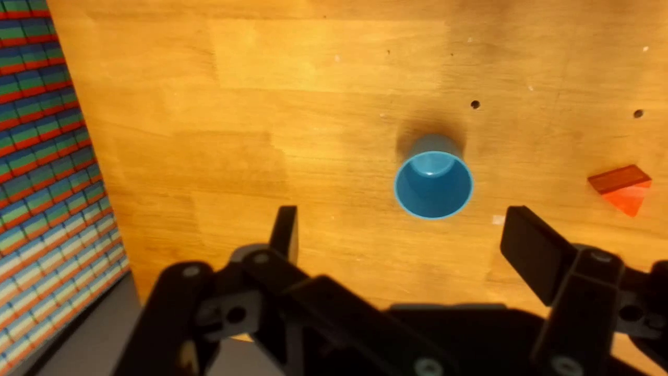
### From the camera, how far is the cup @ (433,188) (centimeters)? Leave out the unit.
46.3

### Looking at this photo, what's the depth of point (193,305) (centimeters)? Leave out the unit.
9.2

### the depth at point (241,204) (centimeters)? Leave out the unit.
56.5

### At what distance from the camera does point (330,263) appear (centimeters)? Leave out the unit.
57.7

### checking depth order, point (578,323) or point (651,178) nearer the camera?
point (578,323)

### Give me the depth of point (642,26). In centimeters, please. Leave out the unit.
36.4

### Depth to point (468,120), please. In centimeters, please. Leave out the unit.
43.9

